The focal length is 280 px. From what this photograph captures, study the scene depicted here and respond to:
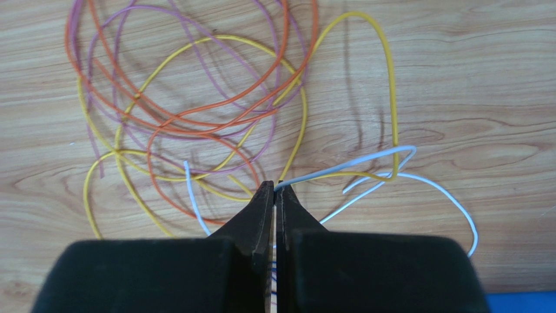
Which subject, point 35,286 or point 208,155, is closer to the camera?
point 208,155

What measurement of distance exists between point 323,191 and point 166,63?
119 millimetres

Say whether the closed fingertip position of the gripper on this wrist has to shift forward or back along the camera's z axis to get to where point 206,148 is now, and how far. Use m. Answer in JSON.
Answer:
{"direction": "forward", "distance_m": 0.024}

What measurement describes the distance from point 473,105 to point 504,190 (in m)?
0.059

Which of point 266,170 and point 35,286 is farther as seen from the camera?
point 35,286

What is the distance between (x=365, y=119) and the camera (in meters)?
0.157

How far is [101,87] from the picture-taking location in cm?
16.4

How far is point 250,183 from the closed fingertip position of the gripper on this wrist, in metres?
0.034

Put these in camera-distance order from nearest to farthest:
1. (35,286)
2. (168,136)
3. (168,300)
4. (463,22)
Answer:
(168,300) < (463,22) < (168,136) < (35,286)

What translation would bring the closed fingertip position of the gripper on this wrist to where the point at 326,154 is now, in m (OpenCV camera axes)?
(0.032, -0.017, 0.018)

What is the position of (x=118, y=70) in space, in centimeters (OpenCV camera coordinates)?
(-8.9, -4.8, 15.9)

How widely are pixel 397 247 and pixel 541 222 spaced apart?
20.6 cm

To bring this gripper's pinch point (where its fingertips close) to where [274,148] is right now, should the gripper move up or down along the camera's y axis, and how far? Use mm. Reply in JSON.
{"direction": "up", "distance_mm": 21}

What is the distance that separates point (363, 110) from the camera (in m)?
0.155

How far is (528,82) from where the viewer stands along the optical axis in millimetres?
141

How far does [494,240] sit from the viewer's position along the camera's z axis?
180mm

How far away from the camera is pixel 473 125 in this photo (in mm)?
152

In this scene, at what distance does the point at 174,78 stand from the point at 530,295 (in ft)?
0.890

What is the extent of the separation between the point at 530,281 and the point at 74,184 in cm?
32.2

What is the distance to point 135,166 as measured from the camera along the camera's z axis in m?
0.184

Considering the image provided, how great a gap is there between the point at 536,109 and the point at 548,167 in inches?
1.48

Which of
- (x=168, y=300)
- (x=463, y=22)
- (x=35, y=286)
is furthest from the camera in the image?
(x=35, y=286)

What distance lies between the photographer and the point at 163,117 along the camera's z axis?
16.8 cm

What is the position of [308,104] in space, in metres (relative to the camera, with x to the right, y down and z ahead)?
(0.019, -0.029, 0.156)

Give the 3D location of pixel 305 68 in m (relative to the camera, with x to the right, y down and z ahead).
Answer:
(0.017, -0.046, 0.149)

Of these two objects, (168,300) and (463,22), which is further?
(463,22)

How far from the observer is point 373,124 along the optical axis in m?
0.157
